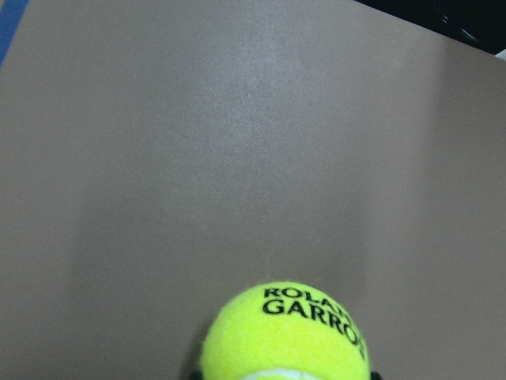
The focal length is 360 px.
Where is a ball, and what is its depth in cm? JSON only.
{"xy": [281, 330], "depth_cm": 13.3}
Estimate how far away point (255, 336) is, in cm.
13.2
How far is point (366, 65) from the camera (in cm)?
22.1
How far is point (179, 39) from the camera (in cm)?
19.9
